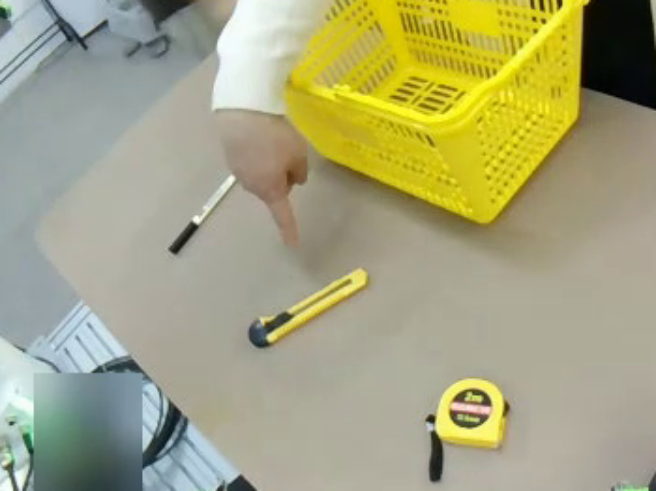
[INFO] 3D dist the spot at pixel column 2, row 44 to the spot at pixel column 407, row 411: 4208mm
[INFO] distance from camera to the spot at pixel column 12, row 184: 3235mm
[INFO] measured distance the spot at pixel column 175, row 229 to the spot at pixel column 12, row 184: 2721mm
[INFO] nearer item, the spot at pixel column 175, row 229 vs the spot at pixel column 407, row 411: the spot at pixel column 407, row 411
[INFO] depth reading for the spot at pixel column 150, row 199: 999mm
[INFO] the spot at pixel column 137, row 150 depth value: 1109mm
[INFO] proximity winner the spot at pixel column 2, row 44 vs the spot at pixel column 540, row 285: the spot at pixel column 540, row 285
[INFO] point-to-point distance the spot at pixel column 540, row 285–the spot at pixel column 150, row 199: 604mm
